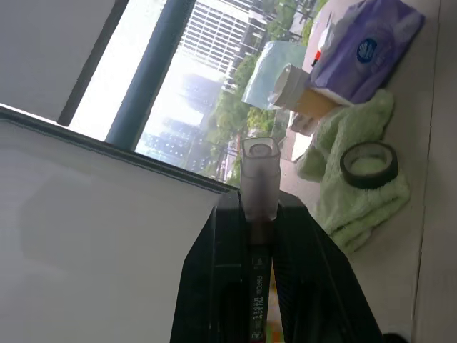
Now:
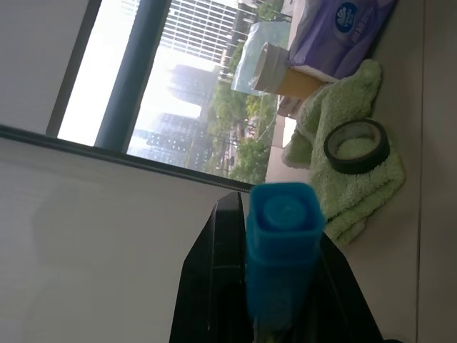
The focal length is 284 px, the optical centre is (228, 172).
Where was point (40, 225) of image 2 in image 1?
[43, 213]
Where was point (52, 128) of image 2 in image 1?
[63, 119]
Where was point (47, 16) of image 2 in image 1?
[74, 12]
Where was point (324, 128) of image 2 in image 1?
[340, 146]
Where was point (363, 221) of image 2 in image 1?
[369, 231]
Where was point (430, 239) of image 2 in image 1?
[432, 250]
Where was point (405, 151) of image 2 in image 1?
[412, 173]
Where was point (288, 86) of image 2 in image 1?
[305, 105]
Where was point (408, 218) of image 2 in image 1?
[412, 231]
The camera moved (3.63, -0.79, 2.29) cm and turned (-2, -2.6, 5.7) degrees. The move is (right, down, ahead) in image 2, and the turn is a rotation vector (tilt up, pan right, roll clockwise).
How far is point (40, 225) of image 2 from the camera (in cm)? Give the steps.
Match in image 1: (43, 213)
Lens distortion: small
Without the rotation = (43, 213) rotated by (2, 2.6, -5.7) degrees = (66, 219)
Shift in x = 66 − 40 = 26 px
Pixels from centre = 66 − 228 = -162 px
Depth = (focal length × move right − pixels from centre × move ahead) ÷ shift = (284 × 3.63 − (-162) × 2.29) ÷ 26 = (1030.92 − (-370.98)) ÷ 26 = 1401.9 ÷ 26 = 53.9 cm
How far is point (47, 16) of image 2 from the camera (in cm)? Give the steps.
Match in image 1: (74, 12)
Lens distortion: small
Without the rotation = (74, 12) rotated by (2, 2.6, -5.7) degrees = (72, 18)
Shift in x = 72 − 47 = 25 px
Pixels from centre = 72 − 228 = -156 px
Depth = (focal length × move right − pixels from centre × move ahead) ÷ shift = (284 × 3.63 − (-156) × 2.29) ÷ 25 = (1030.92 − (-357.24)) ÷ 25 = 1388.16 ÷ 25 = 55.5 cm
